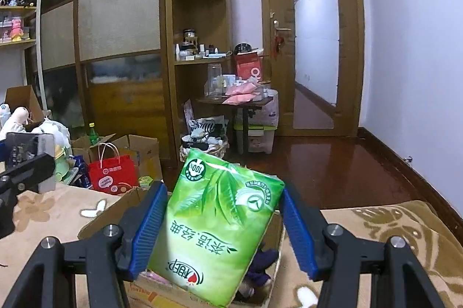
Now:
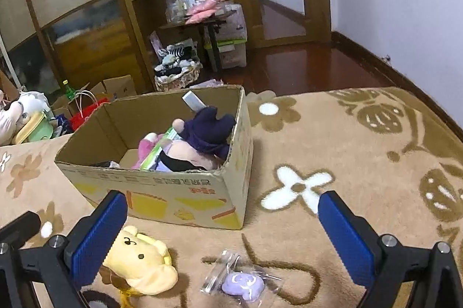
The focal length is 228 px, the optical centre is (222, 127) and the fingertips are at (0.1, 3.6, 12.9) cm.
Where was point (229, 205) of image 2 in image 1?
out of view
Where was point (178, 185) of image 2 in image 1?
[212, 306]
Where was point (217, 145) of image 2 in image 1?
[257, 274]
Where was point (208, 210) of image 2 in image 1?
out of view
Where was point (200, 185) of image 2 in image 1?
out of view
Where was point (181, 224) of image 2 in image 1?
out of view
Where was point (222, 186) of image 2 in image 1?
out of view
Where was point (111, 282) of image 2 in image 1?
out of view
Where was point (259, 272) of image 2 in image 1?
out of view
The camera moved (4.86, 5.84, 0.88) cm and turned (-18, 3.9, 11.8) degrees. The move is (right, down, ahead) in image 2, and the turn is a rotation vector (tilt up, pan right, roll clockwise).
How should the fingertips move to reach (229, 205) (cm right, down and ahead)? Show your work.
Same point in image 1: out of view, so can't triangulate
Estimated depth ~ 21.7 cm
Right of the camera ~ 0.6 cm
Down from the camera ~ 7.8 cm
From the fingertips = (right, down, depth) - fingertips = (0.6, 7.8, 21.7) - (0.1, 3.6, 12.9) = (0.5, 4.2, 8.8) cm
Between the fingers? no
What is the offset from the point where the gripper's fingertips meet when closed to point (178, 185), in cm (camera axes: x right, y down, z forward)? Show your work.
Same point in image 1: (212, 306)
Lens distortion: too large to triangulate
Estimated depth ~ 20.6 cm
Right of the camera ~ -4.2 cm
Down from the camera ~ 5.4 cm
From the fingertips = (right, down, depth) - fingertips = (-4.2, 5.4, 20.6) - (0.1, 3.6, 12.9) = (-4.3, 1.8, 7.7) cm
Between the fingers? no
